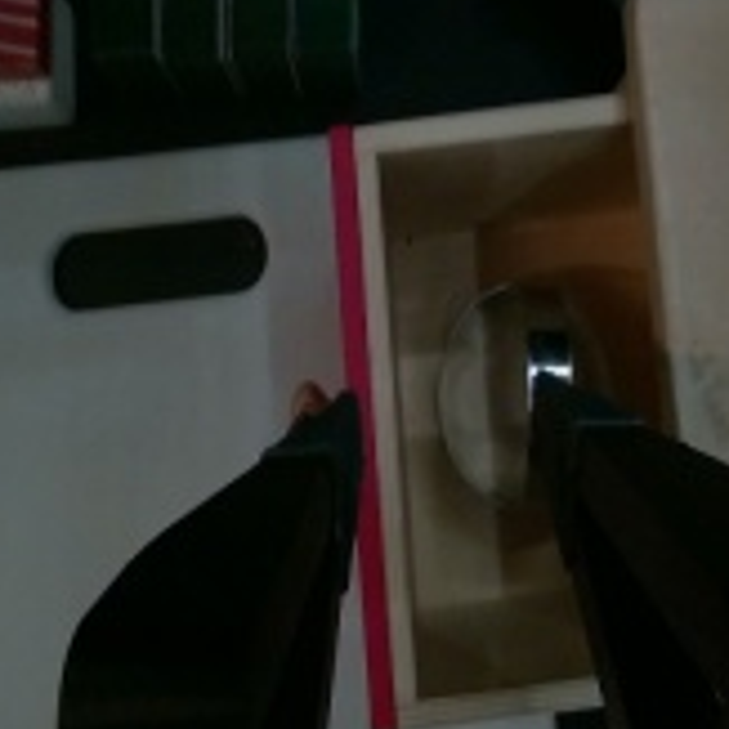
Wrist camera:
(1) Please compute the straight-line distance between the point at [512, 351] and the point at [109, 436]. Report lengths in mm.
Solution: About 159 millimetres
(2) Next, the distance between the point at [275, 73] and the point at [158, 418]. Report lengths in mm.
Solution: About 111 millimetres
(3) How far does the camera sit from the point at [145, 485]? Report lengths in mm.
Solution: About 281 millimetres
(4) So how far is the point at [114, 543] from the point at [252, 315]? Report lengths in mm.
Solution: About 85 millimetres
